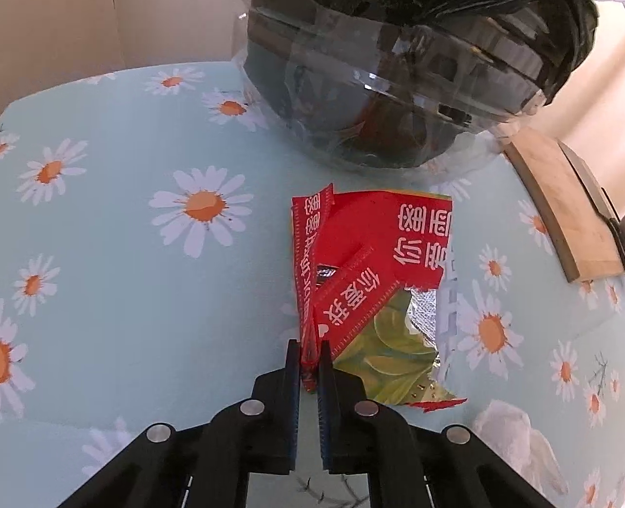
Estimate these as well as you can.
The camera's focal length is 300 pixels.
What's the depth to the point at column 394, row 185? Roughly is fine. Roughly 20 centimetres.
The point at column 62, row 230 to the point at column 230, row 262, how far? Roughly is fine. Roughly 11 centimetres.
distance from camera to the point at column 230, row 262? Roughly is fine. Roughly 15 centimetres.
